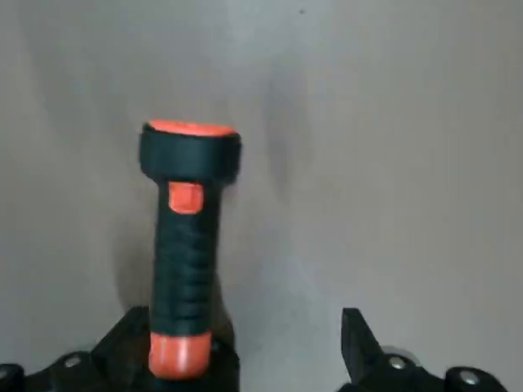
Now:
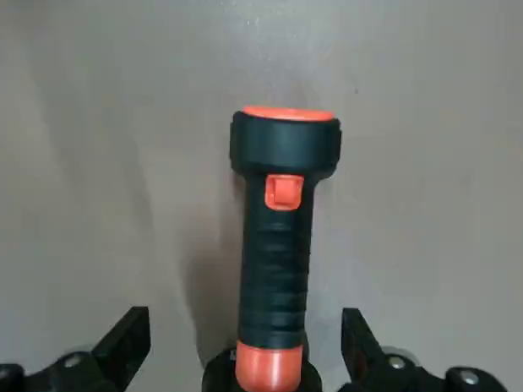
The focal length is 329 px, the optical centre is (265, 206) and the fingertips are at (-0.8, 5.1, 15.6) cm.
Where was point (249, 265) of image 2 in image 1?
[158, 260]
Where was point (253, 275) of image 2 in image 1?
[161, 269]
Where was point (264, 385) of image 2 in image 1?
[171, 369]
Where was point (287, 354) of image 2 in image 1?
[193, 341]
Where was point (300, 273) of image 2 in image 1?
[204, 269]
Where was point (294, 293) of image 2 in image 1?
[198, 286]
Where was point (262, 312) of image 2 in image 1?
[168, 302]
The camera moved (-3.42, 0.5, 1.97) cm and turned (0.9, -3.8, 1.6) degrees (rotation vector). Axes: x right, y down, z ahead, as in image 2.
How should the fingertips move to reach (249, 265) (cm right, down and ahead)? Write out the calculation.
Match in image 1: (158, 260)
Lens distortion: small
With the camera's turn undone = (158, 260) rotated by (-0.9, 3.8, -1.6) degrees = (183, 267)
Disparity in x = 183 − 249 = -66 px
Pixels from centre = 183 − 265 = -82 px
Depth = (focal length × move right − pixels from centre × move ahead) ÷ disparity = (329 × (-3.42) − (-82) × 1.97) ÷ (-66) = (-1125.18 − (-161.54)) ÷ (-66) = -963.64 ÷ (-66) = 14.6 cm
Right of the camera = (x − centre x) × depth ÷ focal length = (249 − 265) × 14.6 ÷ 329 = -0.7 cm
Down from the camera = (y − centre y) × depth ÷ focal length = (265 − 206) × 14.6 ÷ 329 = 2.6 cm
From the fingertips = (right, down, depth) − fingertips = (-0.7, 2.6, 14.6) − (-0.8, 5.1, 15.6) = (0.1, -2.5, -1.0) cm
Between the fingers? no
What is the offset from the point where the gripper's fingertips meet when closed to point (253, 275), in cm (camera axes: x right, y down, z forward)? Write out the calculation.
Match in image 1: (161, 269)
Lens distortion: small
With the camera's turn undone = (161, 269) rotated by (-0.9, 3.8, -1.6) degrees = (186, 276)
Disparity in x = 186 − 253 = -67 px
Pixels from centre = 186 − 265 = -79 px
Depth = (focal length × move right − pixels from centre × move ahead) ÷ disparity = (329 × (-3.42) − (-79) × 1.97) ÷ (-67) = (-1125.18 − (-155.63)) ÷ (-67) = -969.55 ÷ (-67) = 14.5 cm
Right of the camera = (x − centre x) × depth ÷ focal length = (253 − 265) × 14.5 ÷ 329 = -0.5 cm
Down from the camera = (y − centre y) × depth ÷ focal length = (275 − 206) × 14.5 ÷ 329 = 3.0 cm
From the fingertips = (right, down, depth) − fingertips = (-0.5, 3.0, 14.5) − (-0.8, 5.1, 15.6) = (0.3, -2.1, -1.1) cm
Between the fingers? no
